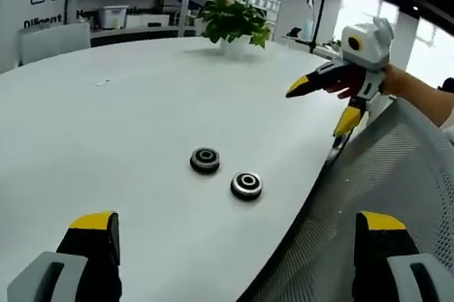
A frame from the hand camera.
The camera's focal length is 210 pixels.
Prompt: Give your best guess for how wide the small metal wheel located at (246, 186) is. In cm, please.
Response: The true width of the small metal wheel located at (246, 186) is 4.2 centimeters.

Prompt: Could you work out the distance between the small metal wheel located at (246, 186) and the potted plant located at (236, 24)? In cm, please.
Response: Measured in 3D, the distance from the small metal wheel located at (246, 186) to the potted plant located at (236, 24) is 81.2 centimeters.

